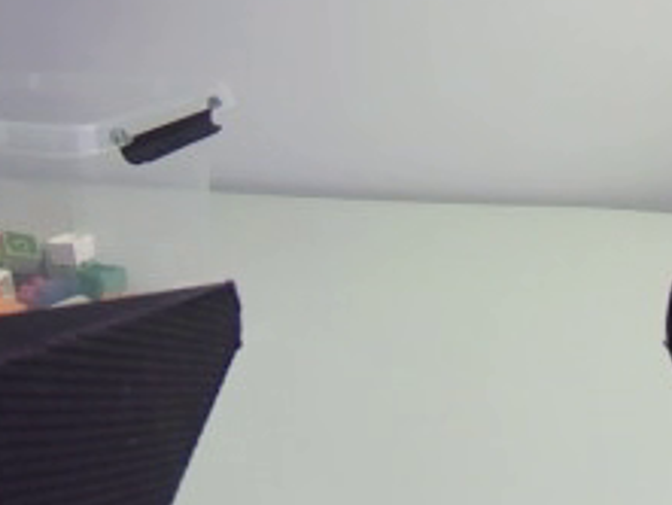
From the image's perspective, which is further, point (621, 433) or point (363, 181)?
point (363, 181)

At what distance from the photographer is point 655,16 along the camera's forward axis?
2.251 feet

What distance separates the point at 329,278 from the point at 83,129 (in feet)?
0.98

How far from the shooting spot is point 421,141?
2.601 feet

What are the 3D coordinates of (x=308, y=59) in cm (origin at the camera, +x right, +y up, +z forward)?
(-3.5, 22.1, 78.1)

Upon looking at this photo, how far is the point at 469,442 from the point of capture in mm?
387

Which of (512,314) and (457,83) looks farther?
(457,83)

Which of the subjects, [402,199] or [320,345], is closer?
[320,345]

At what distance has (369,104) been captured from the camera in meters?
0.79

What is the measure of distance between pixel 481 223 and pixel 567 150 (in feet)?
0.48

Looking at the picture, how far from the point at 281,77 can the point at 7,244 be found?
1.503 ft

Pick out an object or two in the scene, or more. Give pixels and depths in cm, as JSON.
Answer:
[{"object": "container", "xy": [16, 132], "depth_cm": 35.5}]

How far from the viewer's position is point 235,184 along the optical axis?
85.6cm

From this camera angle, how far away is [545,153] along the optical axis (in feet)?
2.53

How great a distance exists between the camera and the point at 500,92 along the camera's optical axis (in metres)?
0.75

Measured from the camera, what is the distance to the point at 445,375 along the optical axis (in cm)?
45.8

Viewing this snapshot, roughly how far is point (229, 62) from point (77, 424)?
0.78 m

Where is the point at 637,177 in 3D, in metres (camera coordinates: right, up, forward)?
(0.355, 0.082, 0.761)
